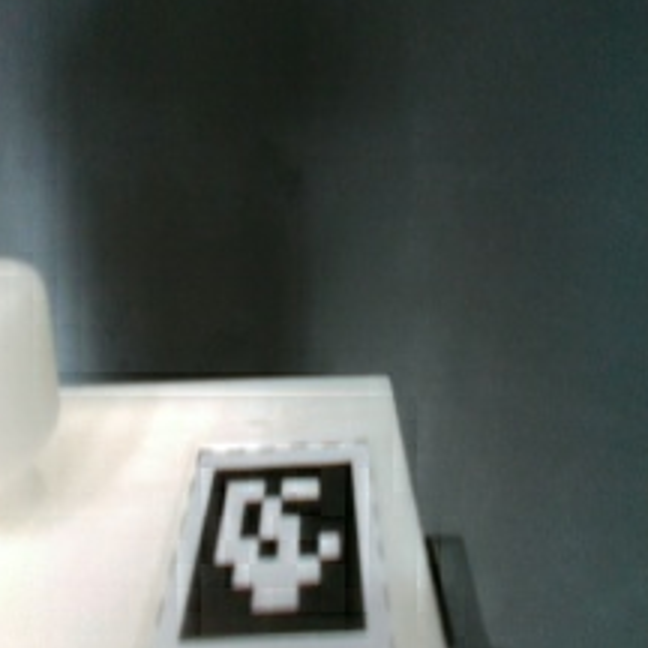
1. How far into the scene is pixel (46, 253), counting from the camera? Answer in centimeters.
Approximately 13 centimeters.
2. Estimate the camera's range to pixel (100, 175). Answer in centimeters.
Approximately 12 centimeters.
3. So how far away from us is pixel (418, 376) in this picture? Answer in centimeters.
Approximately 14 centimeters.
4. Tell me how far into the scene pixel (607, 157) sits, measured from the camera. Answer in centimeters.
Approximately 13 centimeters.
